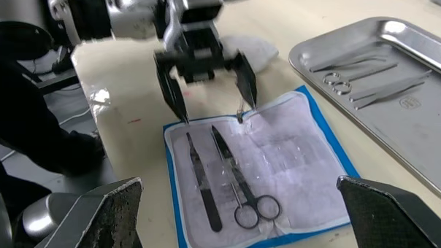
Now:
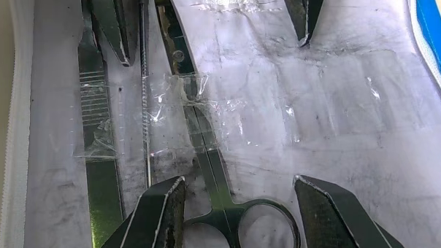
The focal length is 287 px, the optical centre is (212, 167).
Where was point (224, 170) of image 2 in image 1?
[249, 188]
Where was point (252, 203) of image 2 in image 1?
[260, 197]
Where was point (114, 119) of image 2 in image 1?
[207, 177]
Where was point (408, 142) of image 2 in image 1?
[317, 167]
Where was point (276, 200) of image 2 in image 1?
[270, 195]
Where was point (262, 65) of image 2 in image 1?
[256, 150]
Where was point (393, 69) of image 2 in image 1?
[308, 142]
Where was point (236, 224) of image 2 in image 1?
[256, 204]
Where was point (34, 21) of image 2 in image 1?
[173, 150]
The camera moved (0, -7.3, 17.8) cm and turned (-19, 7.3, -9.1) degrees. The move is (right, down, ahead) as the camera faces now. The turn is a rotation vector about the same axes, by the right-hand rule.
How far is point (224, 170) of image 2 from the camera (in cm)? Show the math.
Same point in image 1: (249, 188)
Lens distortion: small
Corrected for the turn = (249, 188) rotated by (19, -7.3, 9.1) degrees = (216, 94)
Parallax in y = 94 - 170 = -76 px
Pixels from centre = 94 - 167 = -73 px
Depth = (focal length * move down - pixels from centre * move ahead) / parallax = (287 * (-7.3) - (-73) * 17.8) / (-76) = (-2095.1 - (-1299.4)) / (-76) = -795.7 / (-76) = 10.5 cm
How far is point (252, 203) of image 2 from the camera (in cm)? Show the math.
Same point in image 1: (260, 197)
Lens distortion: small
Corrected for the turn = (260, 197) rotated by (19, -7.3, 9.1) degrees = (226, 105)
Parallax in y = 105 - 203 = -98 px
Pixels from centre = 105 - 167 = -62 px
Depth = (focal length * move down - pixels from centre * move ahead) / parallax = (287 * (-7.3) - (-62) * 17.8) / (-98) = (-2095.1 - (-1103.6)) / (-98) = -991.5 / (-98) = 10.1 cm
